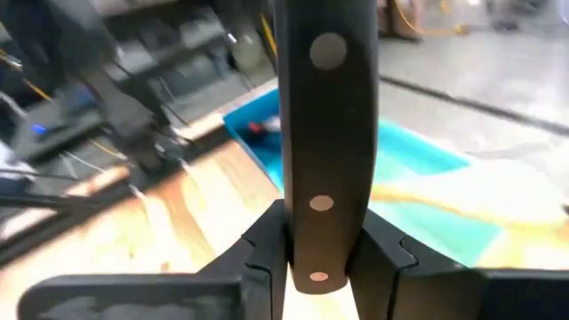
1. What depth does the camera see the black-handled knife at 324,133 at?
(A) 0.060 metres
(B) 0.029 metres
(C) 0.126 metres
A
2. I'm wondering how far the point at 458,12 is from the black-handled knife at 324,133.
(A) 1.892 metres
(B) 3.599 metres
B
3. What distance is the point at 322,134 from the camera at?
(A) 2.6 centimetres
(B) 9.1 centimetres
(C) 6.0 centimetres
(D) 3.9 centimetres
C
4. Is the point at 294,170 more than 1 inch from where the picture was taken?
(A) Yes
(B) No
A
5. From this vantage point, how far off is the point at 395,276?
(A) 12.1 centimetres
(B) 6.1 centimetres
B
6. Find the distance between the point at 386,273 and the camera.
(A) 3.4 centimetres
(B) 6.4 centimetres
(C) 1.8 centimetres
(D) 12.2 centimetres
B
